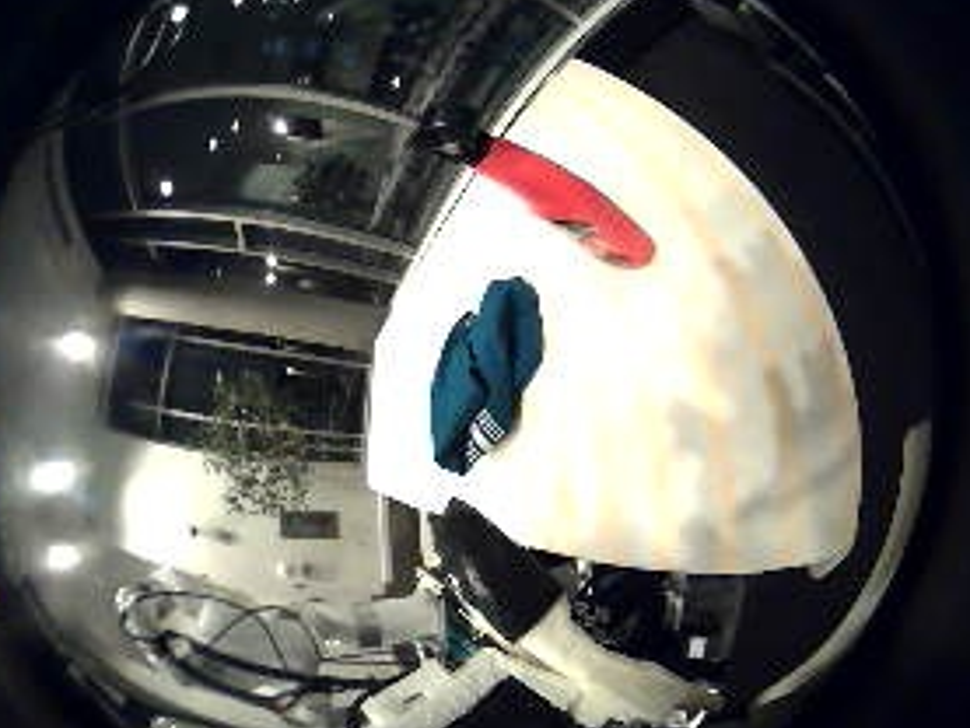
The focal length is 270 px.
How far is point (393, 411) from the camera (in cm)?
108.6
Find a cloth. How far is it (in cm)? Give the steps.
Location: (492, 351)
Opposite edges: (444, 467), (522, 280)
Apparent span = sqrt((522 - 444)**2 + (467 - 280)**2) = 203 px
Physical span ~ 32.4 cm
Depth = focal length * physical span / apparent span = 270 * 32.4 / 203 = 43.1 cm
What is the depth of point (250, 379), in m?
2.137
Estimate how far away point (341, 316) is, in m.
2.928
